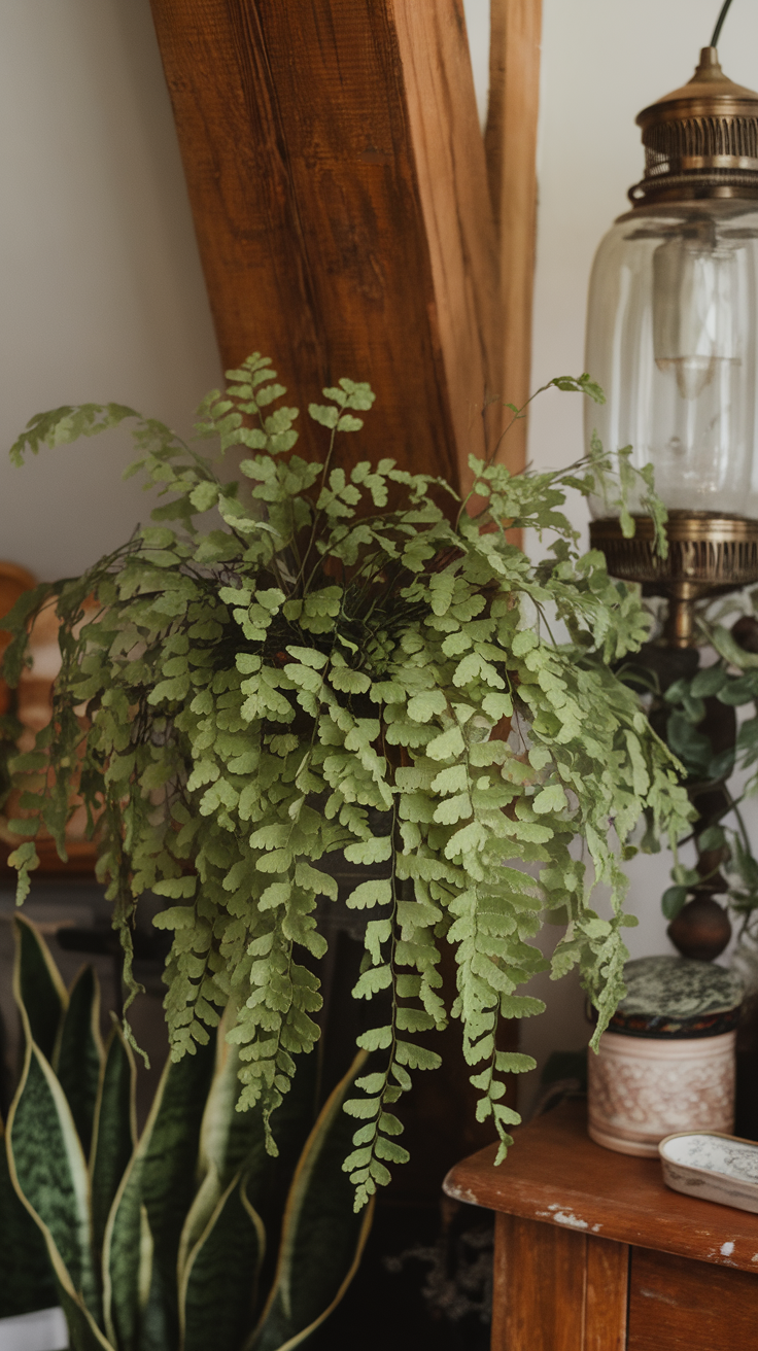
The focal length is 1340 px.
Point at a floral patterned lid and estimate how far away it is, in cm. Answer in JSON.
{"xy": [677, 999], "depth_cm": 90.2}
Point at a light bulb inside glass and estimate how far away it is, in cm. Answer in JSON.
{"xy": [694, 310], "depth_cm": 92.9}
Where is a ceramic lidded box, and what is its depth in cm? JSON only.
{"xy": [666, 1055], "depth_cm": 88.2}
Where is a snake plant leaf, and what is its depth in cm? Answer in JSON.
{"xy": [221, 1143], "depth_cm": 95.5}
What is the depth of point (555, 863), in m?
0.769
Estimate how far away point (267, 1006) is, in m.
0.730
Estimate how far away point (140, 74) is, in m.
1.058
